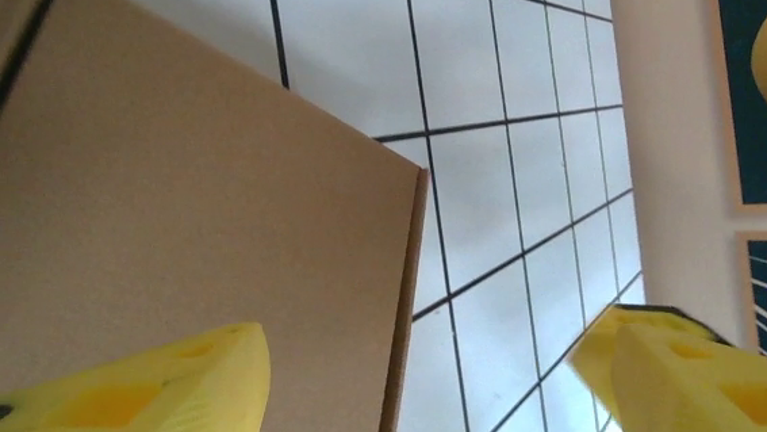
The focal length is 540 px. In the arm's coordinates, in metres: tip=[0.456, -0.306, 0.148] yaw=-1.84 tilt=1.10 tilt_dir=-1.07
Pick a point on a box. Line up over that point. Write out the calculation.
Box: at (176, 232)
Where the gripper would land: (164, 316)
Error right in the picture ≈ 0.002 m
Error up in the picture ≈ 0.022 m
Picture right, in the arm's axes = (cos(yaw), sin(yaw)) = (cos(-1.84), sin(-1.84)) = (-0.266, -0.964)
Picture up, in the arm's axes = (-sin(yaw), cos(yaw)) = (0.964, -0.266)
Move = error right × picture right + error up × picture up = 0.002 × (-0.266, -0.964) + 0.022 × (0.964, -0.266) = (0.021, -0.008) m
Target = tip + move = (0.456, -0.306) + (0.021, -0.008) = (0.477, -0.314) m
Length of the move = √(0.021² + (-0.008)²) = 0.022 m
Lined up to begin with (within 0.02 m)? 0.022 ≥ 0.02, so no
